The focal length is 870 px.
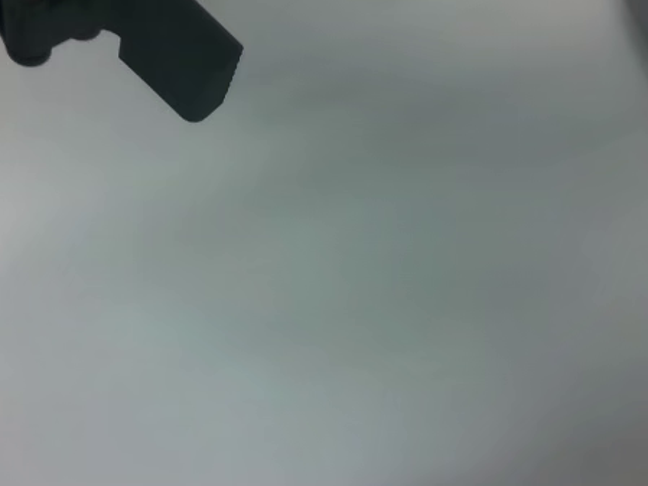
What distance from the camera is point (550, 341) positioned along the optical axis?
0.759ft

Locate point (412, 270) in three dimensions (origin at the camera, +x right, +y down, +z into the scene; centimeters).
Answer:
(2.5, 0.8, 24.6)

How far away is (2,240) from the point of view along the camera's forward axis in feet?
0.873

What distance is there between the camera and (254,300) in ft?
0.809

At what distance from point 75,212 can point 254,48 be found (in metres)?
0.080

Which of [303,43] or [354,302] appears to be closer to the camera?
[354,302]

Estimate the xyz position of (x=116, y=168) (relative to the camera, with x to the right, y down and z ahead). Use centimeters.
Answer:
(-6.5, -2.4, 27.4)

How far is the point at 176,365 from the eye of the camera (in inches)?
9.43

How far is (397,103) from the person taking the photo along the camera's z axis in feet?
0.898

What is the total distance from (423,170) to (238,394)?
0.086m

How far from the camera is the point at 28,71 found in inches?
11.72

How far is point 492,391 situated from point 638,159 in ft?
0.266

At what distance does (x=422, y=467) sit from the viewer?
0.719 feet

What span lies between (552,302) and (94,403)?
12.7 cm

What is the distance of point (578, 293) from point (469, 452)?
2.07 inches

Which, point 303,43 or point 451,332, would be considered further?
point 303,43

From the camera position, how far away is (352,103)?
0.904ft

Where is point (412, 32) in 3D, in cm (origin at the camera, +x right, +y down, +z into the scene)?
(2.8, -6.7, 28.6)

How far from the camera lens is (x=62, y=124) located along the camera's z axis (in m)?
0.285

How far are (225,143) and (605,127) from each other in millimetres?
113
